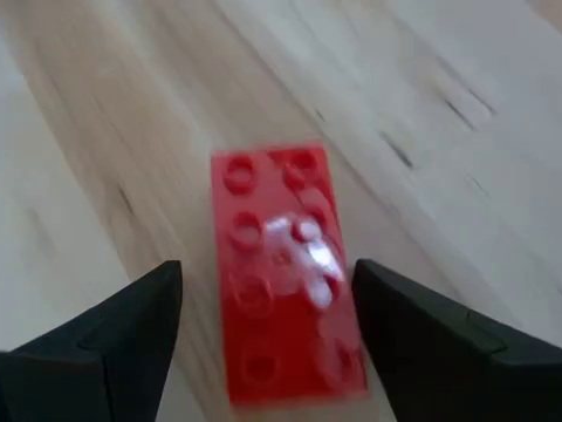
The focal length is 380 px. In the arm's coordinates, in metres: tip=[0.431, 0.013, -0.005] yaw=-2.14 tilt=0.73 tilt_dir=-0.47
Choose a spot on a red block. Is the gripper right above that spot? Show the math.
Red block: pixel (293, 344)
Where the gripper would land: (270, 276)
Offset right in the image ≈ 0.005 m
Offset up in the image ≈ -0.018 m
Image right, in the arm's axes = (cos(yaw), sin(yaw)) = (cos(-2.14), sin(-2.14)) = (-0.539, -0.842)
Image up, in the arm's axes = (-sin(yaw), cos(yaw)) = (0.842, -0.539)
Move = offset right × image right + offset up × image up = 0.005 × (-0.539, -0.842) + (-0.018) × (0.842, -0.539) = (-0.018, 0.005) m
Goal = tip + move = (0.431, 0.013) + (-0.018, 0.005) = (0.413, 0.018) m
Length of the move = √((-0.018)² + 0.005²) = 0.019 m
Lined up (within 0.02 m)? 0.019 < 0.02, so yes
